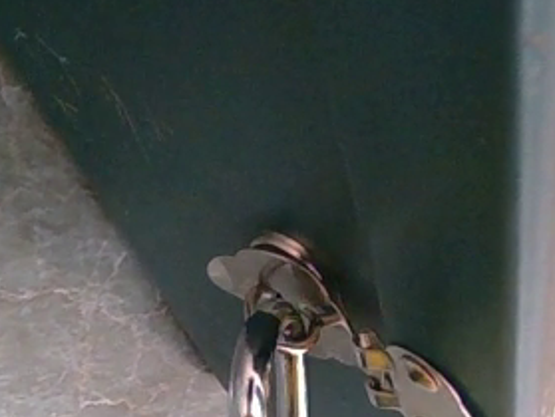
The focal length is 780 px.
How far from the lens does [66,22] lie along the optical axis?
8.2 centimetres

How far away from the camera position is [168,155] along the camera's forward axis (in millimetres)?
90

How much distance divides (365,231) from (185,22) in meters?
0.024

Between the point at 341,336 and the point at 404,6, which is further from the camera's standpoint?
the point at 341,336

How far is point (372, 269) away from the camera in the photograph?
0.075 metres

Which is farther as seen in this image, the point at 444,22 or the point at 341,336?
the point at 341,336

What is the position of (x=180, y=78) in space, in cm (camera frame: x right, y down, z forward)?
(-0.9, -1.2, 7.4)

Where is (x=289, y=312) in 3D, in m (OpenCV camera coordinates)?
(0.001, 0.012, 0.088)

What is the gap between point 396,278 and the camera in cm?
7.3

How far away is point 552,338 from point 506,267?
0.016 meters

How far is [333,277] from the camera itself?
0.082m

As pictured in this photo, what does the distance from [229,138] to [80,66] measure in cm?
2.3

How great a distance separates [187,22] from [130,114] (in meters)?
0.025

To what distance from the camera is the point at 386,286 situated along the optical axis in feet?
0.247

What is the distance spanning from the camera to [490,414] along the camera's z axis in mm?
81

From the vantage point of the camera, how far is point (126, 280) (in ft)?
0.467

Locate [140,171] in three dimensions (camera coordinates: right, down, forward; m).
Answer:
(-0.017, -0.005, 0.100)

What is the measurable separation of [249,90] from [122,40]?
0.056 feet

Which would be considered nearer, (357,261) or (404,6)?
(404,6)

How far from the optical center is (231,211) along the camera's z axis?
0.089m

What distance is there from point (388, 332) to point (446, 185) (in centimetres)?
2.5
